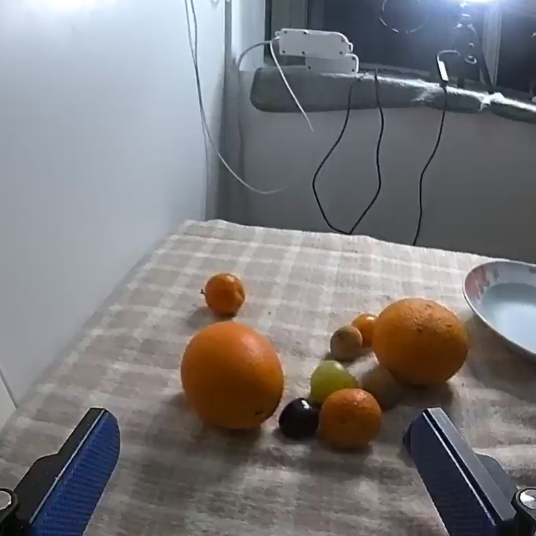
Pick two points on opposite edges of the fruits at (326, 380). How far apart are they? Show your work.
Real size ≈ 3.0 cm
Edge pixels: (310, 389), (348, 369)
Size in pixels = sqrt((348 - 310)^2 + (389 - 369)^2) = 43 px
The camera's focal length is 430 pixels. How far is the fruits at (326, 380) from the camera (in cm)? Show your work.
Depth = focal length * real size / size in pixels = 430 * 3.0 / 43 = 30.0 cm
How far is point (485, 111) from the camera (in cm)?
63.4
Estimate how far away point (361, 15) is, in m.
1.245
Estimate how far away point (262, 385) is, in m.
0.251
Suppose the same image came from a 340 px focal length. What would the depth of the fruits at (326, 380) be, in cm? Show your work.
Depth = focal length * real size / size in pixels = 340 * 3.0 / 43 = 23.7 cm
